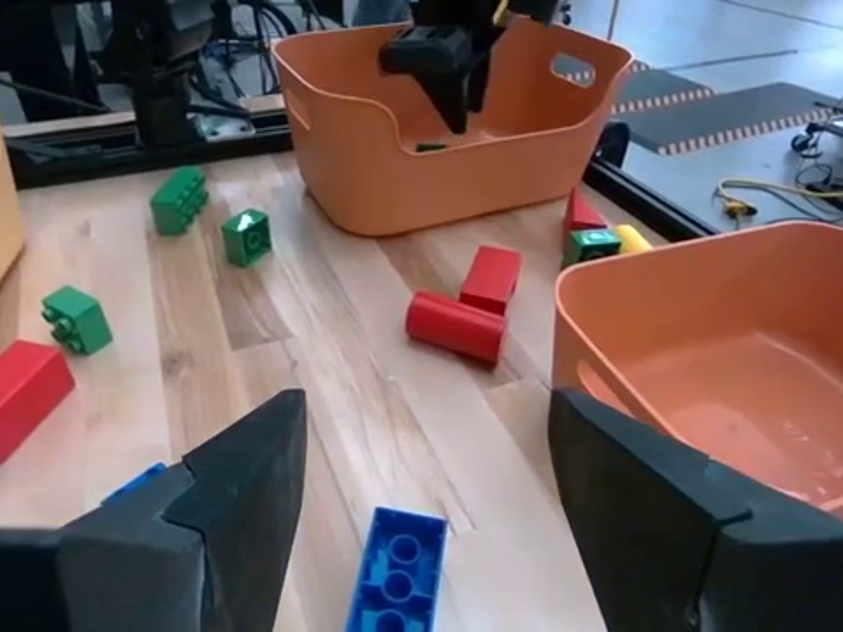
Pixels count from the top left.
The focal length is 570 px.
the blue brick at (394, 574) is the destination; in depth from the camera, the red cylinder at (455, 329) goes closer
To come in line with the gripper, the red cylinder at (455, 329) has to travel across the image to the left.
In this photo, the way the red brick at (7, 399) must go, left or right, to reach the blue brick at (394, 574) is right.
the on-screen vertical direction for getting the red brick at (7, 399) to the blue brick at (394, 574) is down
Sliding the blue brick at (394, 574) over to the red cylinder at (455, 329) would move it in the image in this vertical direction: up.
